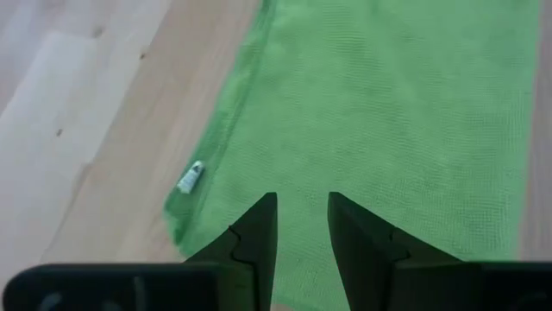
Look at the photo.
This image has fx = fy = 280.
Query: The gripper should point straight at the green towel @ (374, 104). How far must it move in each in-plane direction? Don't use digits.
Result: right by two inches and up by one inch
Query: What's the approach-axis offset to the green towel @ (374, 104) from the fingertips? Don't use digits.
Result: four inches
